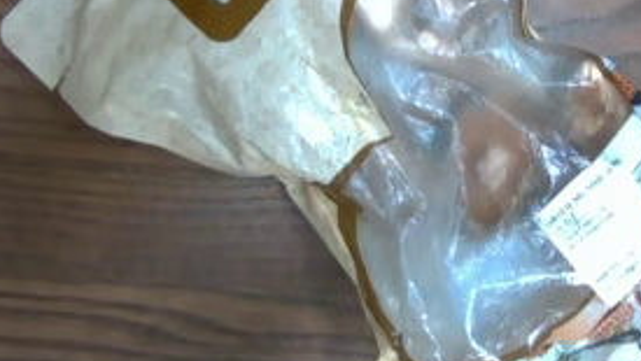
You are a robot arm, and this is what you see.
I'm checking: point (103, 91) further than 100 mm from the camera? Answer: Yes
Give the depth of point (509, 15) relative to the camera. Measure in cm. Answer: About 23.3 cm.
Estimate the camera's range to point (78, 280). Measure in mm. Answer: I'd say 255 mm.
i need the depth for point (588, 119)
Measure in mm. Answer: It's roughly 227 mm from the lens.
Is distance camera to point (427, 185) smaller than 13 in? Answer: Yes
